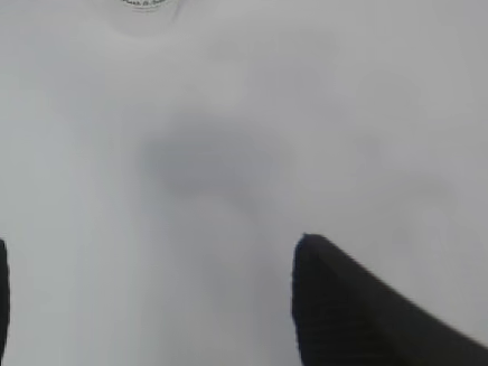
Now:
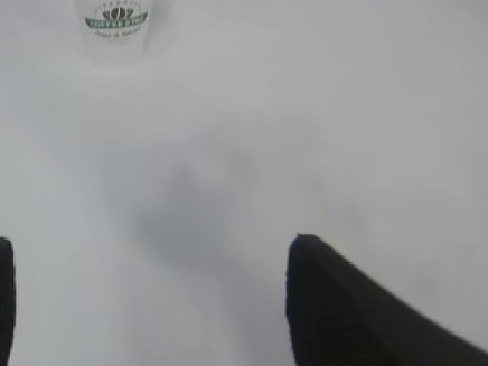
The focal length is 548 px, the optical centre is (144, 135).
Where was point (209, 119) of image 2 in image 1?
[248, 105]
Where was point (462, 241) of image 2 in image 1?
out of view
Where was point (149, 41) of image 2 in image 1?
[183, 7]
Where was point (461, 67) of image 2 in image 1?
out of view
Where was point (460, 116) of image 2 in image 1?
out of view
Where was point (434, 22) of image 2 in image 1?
out of view
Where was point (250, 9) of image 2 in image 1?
out of view
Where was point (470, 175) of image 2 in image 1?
out of view
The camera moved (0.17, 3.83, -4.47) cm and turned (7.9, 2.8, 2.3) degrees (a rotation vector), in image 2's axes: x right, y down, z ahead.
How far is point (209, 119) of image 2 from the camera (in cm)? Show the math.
Same point in image 1: (248, 105)
Lens distortion: small
Corrected for the turn = (248, 105) rotated by (-7.9, -2.8, -2.3) degrees = (221, 177)
Disparity in y = 177 - 119 = 58 px
Pixels from centre = 177 - 135 = 42 px
Depth = (focal length * move down - pixels from centre * move ahead) / disparity = (548 * 3.83 - 42 * (-4.47)) / 58 = (2098.84 - (-187.74)) / 58 = 2286.58 / 58 = 39.4 cm
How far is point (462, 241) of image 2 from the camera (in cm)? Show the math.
Same point in image 1: out of view, so can't triangulate
Estimated depth ~ 34.3 cm
